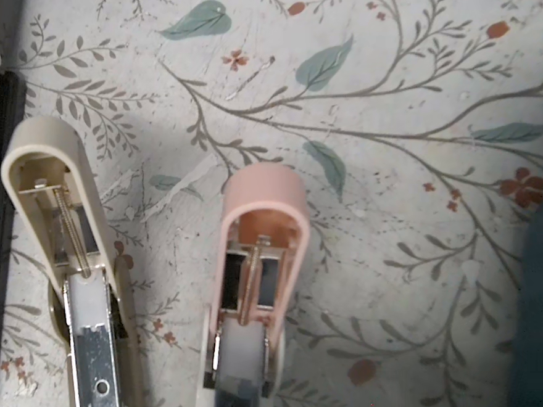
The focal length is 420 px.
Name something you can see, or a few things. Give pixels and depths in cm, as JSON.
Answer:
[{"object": "small beige stapler", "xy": [86, 289], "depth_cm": 13.6}, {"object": "small pink stapler", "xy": [253, 274], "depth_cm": 12.1}]

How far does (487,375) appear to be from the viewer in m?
0.172

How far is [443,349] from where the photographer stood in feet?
0.565

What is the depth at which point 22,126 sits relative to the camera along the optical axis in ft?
0.340

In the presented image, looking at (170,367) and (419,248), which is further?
(419,248)

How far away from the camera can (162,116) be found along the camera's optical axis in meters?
0.186

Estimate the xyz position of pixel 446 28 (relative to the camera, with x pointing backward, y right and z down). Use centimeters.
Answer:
(-21.9, 7.1, -7.1)

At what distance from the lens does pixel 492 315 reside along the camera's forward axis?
17.9 centimetres

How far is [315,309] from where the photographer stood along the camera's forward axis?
16.9 cm

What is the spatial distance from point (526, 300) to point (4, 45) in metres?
0.227

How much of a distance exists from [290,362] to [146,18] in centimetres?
16.2

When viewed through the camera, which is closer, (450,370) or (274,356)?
(274,356)

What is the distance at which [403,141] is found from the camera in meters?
0.198

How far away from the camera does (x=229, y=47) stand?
0.662 ft

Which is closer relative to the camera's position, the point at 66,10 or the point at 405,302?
the point at 405,302

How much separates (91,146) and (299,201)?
113 millimetres

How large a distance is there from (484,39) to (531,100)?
32 mm

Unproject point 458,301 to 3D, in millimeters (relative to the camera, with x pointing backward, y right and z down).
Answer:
(-179, 65, 35)
